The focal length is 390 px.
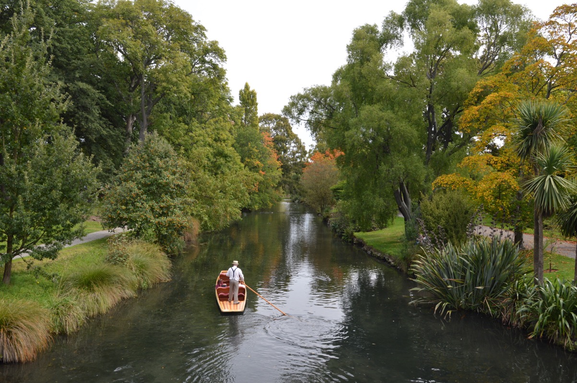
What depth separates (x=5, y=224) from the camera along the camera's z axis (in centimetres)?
1164

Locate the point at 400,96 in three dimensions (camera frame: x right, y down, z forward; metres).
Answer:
(6.74, -5.73, 23.52)

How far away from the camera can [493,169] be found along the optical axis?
17.7m

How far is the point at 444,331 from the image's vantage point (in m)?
13.0

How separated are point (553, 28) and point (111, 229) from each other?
24.2 meters

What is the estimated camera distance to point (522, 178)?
48.9 ft

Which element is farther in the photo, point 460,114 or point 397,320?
point 460,114

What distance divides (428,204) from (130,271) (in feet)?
46.6

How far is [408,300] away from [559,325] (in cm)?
634

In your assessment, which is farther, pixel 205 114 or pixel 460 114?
pixel 205 114

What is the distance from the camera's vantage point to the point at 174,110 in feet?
112

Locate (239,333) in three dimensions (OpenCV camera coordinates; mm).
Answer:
(-1616, 4661, 12758)

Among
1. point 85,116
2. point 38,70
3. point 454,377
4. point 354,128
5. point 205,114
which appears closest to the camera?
point 454,377

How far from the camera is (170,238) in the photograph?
23.1 metres

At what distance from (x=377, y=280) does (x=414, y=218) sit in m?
4.65

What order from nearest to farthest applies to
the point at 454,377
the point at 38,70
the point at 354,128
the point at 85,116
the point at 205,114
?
the point at 454,377 → the point at 38,70 → the point at 354,128 → the point at 85,116 → the point at 205,114

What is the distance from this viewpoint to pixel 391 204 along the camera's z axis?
25203 millimetres

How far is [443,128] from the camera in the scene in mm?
25547

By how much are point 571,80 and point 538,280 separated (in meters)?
8.90

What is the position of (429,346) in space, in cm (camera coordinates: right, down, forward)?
(426, 471, 1182)

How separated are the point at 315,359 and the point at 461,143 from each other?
1814cm

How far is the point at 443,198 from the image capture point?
18859 mm

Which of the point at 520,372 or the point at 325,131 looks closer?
the point at 520,372
